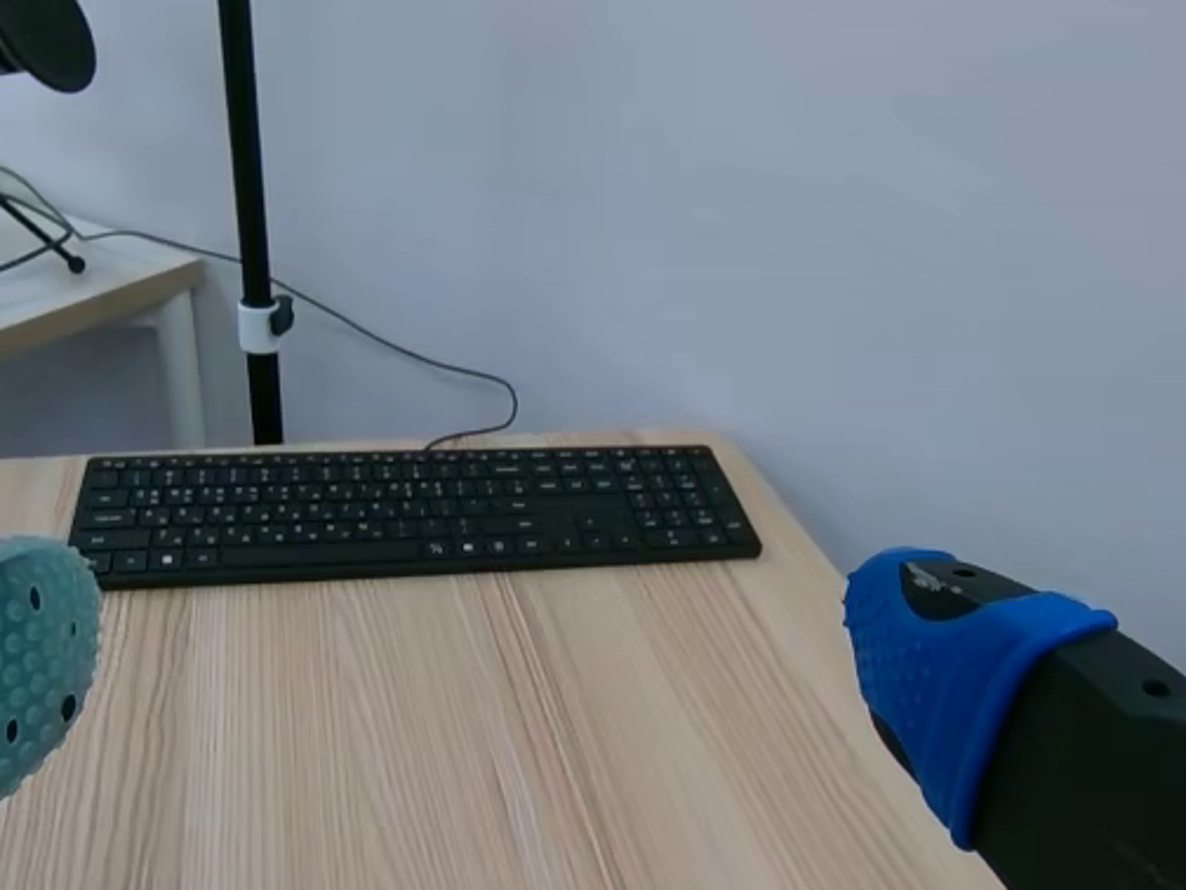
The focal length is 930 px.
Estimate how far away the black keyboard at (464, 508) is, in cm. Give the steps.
Physical span ≈ 40.7 cm
Edges: (73, 525), (736, 497)
Span in the image = √((736 - 73)² + (525 - 497)²) = 664 px
Depth = focal length · physical span / span in the image = 930 · 40.7 / 664 = 57.0 cm
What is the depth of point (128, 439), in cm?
93.4
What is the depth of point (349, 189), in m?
0.753
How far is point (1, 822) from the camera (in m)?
0.384
